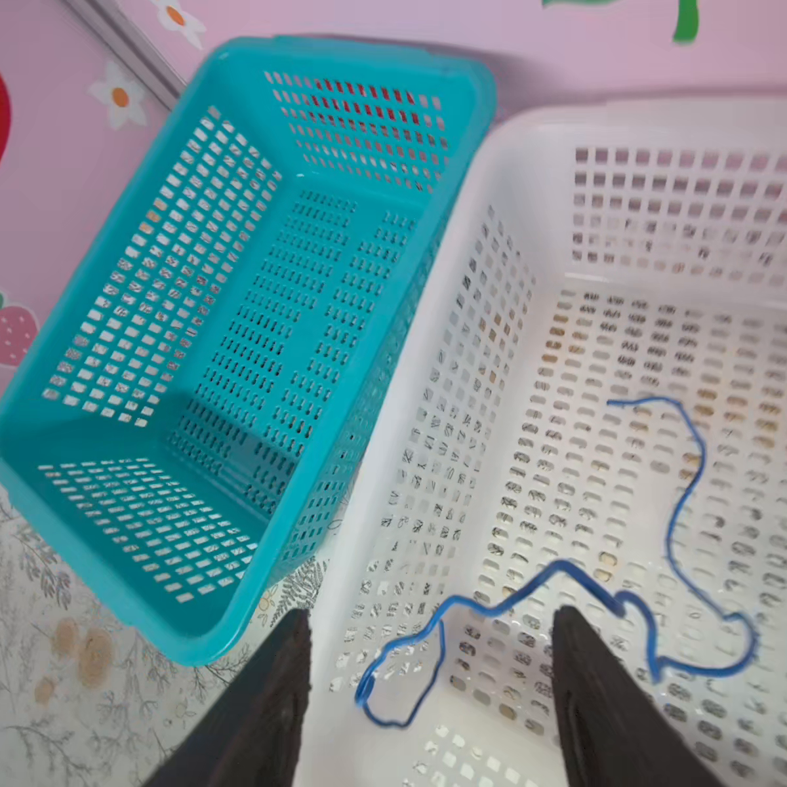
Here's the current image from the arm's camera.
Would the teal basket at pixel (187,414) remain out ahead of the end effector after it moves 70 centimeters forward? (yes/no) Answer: No.
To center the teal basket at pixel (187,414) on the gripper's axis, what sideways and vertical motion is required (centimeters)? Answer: 21.3 centimeters to the left / 11.2 centimeters down.
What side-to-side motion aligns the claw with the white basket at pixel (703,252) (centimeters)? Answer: 16.3 centimeters to the right.
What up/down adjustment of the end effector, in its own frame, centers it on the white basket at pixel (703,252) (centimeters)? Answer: 3.5 centimeters up.
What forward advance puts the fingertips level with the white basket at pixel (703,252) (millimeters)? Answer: Approx. 201 millimeters.
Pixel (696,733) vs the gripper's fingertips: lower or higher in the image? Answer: Lower.
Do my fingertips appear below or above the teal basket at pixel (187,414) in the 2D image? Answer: Below.
